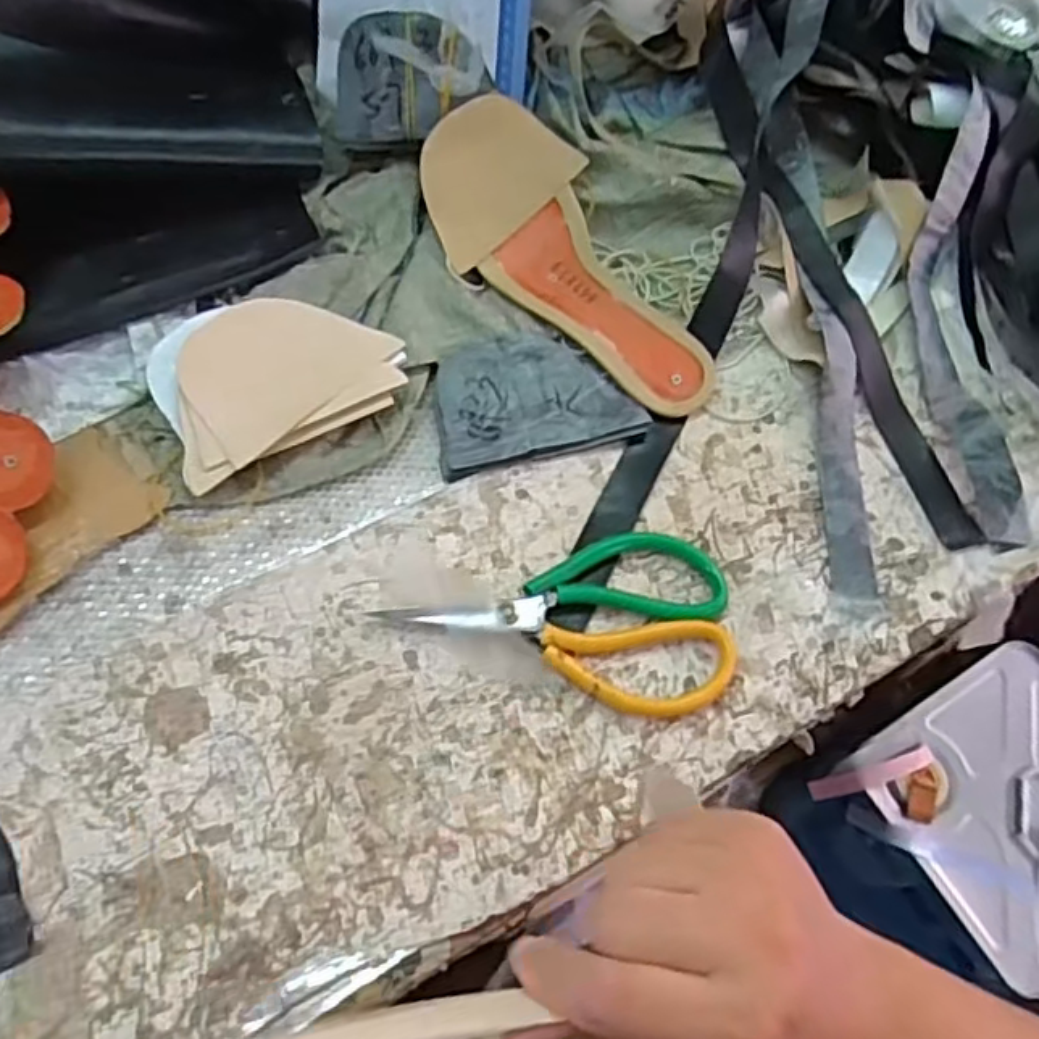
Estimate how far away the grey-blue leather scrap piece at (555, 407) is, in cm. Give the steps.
Opposite edges: (440, 465), (650, 415)
True size ≈ 13.3 cm
Size in the image = √((650 - 440)² + (465 - 415)²) = 216 px
Focal length ≈ 900 px
Depth = focal length × true size / size in the image = 900 × 13.3 / 216 = 55.4 cm
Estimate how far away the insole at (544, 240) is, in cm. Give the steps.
Opposite edges: (472, 99), (671, 417)
True size ≈ 24.2 cm
Size in the image = √((671 - 472)² + (417 - 99)²) = 375 px
Depth = focal length × true size / size in the image = 900 × 24.2 / 375 = 58.1 cm
